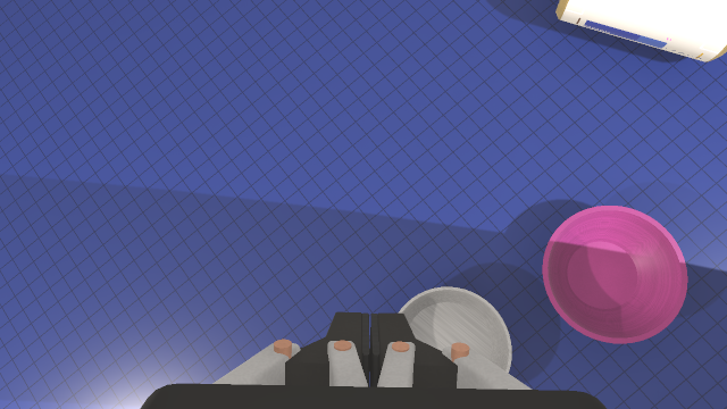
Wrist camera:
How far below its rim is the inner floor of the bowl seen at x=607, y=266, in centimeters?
2.3 centimeters
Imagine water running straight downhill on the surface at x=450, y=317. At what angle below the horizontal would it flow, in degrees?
0°
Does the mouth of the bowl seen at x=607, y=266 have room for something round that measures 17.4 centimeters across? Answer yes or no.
no
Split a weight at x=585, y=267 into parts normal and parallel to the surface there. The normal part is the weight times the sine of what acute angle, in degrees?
90°
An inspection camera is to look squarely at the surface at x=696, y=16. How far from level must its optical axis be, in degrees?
37°
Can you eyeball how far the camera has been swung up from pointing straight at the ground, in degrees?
13°
